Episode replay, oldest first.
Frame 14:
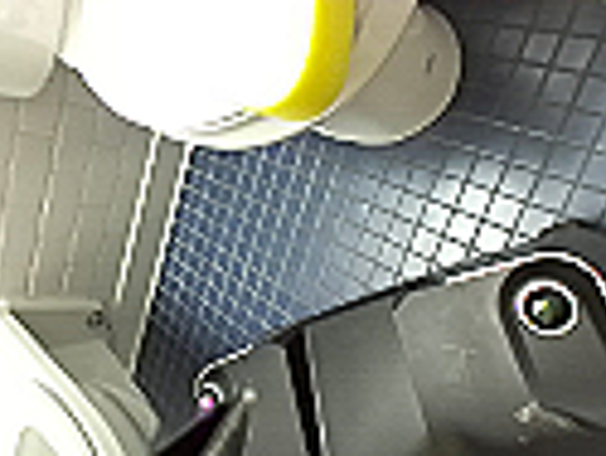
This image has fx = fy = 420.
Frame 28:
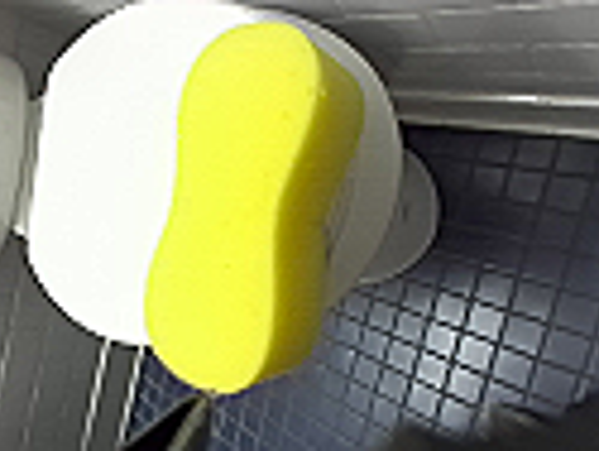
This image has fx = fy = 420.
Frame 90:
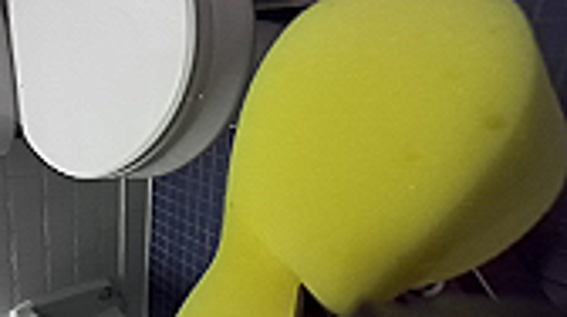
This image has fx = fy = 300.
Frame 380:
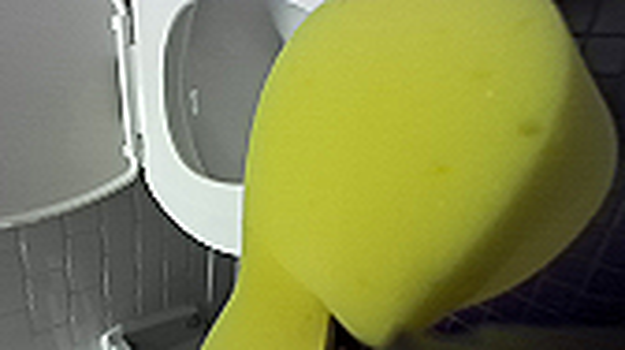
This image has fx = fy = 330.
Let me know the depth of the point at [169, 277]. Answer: 39.8 inches.
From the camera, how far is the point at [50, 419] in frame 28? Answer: 38.5 inches.
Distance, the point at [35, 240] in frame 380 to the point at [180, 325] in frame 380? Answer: 20.3 inches.
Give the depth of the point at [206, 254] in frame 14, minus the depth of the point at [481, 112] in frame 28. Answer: 21.5 inches.
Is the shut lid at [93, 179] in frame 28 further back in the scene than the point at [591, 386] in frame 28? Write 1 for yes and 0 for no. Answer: 0
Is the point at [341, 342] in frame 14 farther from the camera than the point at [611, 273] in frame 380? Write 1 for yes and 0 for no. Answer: 1
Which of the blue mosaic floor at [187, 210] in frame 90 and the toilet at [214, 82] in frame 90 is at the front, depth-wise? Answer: The toilet.
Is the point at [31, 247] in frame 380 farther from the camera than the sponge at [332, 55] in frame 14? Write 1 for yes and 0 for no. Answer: 1
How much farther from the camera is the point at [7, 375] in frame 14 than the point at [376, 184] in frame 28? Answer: 21.8 inches.
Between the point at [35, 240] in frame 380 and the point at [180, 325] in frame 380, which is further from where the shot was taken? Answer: The point at [180, 325] in frame 380.
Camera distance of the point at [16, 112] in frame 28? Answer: 21.2 inches.
